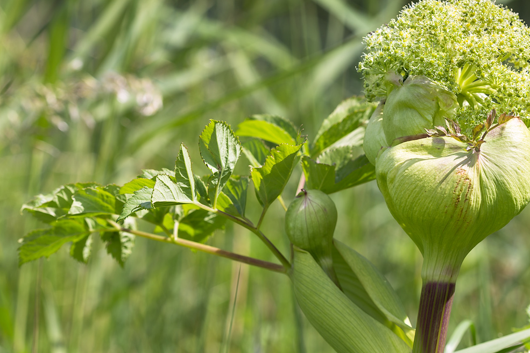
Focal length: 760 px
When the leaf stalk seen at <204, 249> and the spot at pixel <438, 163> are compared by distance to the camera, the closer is the spot at pixel <438, 163>.
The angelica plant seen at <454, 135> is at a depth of 38.8 cm.
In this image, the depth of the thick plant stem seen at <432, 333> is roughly 40.0 cm.
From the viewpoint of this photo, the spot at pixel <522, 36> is 40.5 cm away.
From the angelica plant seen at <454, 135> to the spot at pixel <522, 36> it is 6.8 cm.
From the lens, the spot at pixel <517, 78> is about 39.2 cm away.
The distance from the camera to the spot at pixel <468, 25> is 40.4 cm.
